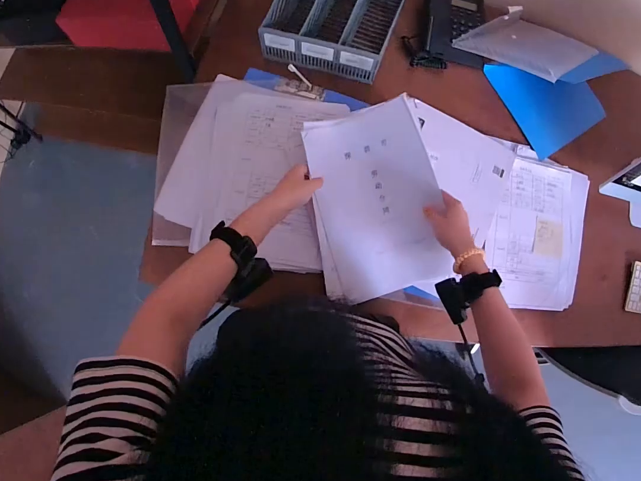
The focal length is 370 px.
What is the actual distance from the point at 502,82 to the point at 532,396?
0.623 meters

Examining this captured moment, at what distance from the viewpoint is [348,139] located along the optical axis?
57.3cm

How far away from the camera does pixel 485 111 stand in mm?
659

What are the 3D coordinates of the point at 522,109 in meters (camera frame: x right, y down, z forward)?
(0.428, -0.268, 0.648)

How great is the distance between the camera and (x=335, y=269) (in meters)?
0.598

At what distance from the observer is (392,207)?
59.2 centimetres

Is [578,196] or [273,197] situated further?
[578,196]

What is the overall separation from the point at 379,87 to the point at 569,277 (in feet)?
1.814

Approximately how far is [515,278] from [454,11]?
1.891 feet

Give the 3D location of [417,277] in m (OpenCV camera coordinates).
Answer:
(0.165, 0.066, 0.606)

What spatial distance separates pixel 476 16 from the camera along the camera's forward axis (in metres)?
0.627

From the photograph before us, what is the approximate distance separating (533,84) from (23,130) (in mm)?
1933

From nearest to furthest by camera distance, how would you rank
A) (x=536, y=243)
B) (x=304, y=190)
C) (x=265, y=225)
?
(x=265, y=225) → (x=304, y=190) → (x=536, y=243)

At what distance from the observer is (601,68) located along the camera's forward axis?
0.510m

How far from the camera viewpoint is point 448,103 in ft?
2.142

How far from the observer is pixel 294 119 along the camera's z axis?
629 mm

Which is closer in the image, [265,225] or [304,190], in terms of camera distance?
[265,225]

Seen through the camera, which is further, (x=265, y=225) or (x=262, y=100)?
(x=262, y=100)

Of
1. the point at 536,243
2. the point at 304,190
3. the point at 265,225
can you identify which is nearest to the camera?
the point at 265,225

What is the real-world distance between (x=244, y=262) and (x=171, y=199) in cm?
27.1

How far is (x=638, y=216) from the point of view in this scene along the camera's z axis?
642mm

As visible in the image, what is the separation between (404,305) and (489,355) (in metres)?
0.236

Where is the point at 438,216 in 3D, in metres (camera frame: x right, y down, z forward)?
(0.174, -0.033, 0.519)
